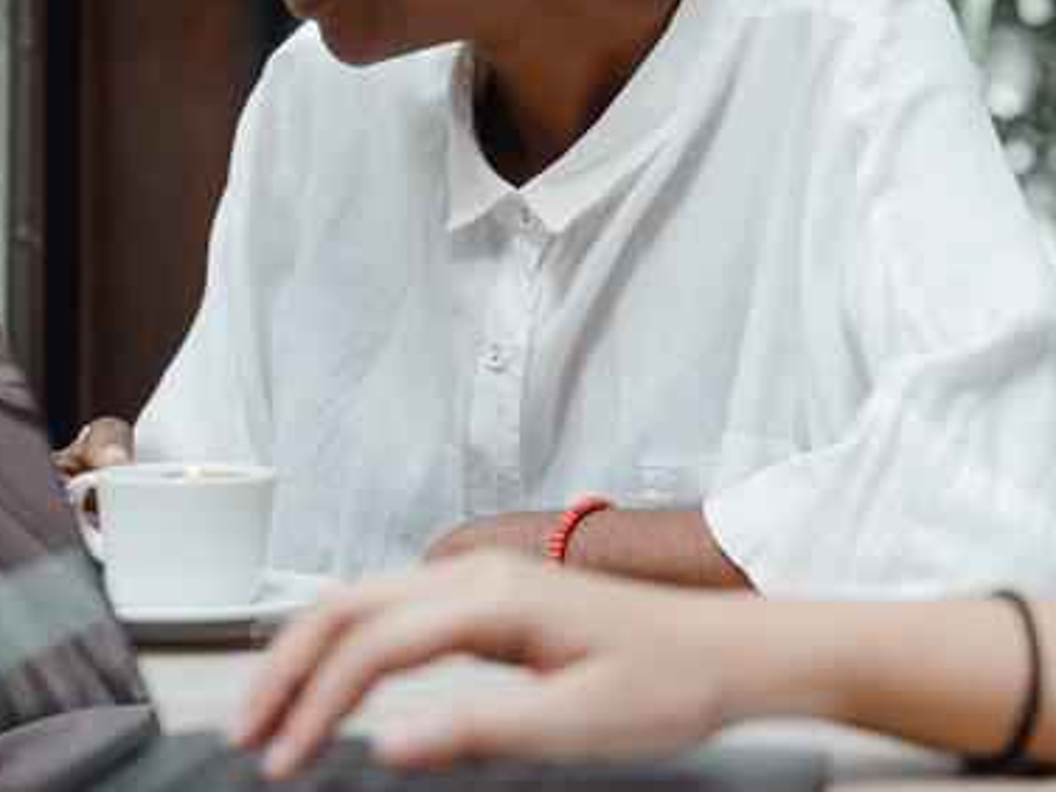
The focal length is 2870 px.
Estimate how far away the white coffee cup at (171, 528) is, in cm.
123.8
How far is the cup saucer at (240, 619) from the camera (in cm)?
116.1
